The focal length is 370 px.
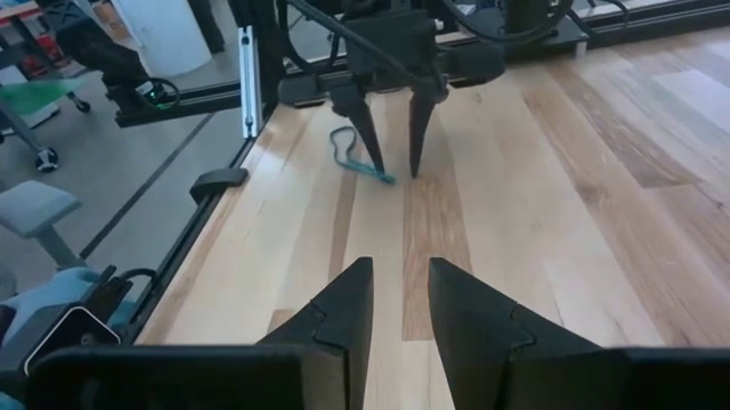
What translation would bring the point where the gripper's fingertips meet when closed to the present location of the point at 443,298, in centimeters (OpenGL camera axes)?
(0.8, -0.4, 1.8)

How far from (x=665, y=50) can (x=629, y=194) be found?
0.951 ft

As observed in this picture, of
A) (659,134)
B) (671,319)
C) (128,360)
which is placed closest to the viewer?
(128,360)

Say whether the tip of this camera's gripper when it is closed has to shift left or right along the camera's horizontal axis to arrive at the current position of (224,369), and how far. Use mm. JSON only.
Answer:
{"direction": "left", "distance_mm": 25}

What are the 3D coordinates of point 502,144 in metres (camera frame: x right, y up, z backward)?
(0.127, 0.060, -0.351)

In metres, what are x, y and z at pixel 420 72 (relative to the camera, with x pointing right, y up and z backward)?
(0.039, 0.102, -0.279)

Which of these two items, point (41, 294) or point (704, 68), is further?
point (41, 294)

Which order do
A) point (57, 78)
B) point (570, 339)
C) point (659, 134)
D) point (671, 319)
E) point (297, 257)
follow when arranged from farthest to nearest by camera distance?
point (57, 78) > point (659, 134) > point (297, 257) > point (671, 319) > point (570, 339)

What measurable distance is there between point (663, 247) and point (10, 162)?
3.898 meters

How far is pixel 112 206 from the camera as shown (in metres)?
2.047

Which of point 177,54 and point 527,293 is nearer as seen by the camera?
point 527,293

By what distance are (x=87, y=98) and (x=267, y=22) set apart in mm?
4179

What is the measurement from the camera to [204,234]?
1.092 feet

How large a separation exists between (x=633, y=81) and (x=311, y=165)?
0.354 m

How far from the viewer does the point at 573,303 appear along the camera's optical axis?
21.2 centimetres

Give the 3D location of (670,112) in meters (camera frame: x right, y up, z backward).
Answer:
(0.278, 0.088, -0.338)

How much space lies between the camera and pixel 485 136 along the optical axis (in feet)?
1.206

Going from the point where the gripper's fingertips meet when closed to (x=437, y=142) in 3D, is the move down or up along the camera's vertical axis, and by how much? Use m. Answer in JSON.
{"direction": "up", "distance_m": 0.084}

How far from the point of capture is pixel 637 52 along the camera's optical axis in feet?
1.457

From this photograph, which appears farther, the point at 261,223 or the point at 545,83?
the point at 545,83

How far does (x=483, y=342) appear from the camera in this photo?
0.226 feet

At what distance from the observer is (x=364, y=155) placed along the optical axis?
0.383 metres

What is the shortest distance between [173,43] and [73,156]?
1386mm

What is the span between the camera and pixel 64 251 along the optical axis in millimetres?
654

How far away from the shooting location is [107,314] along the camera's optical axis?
0.243m

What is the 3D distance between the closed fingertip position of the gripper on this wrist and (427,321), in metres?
0.125

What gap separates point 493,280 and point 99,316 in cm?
25.2
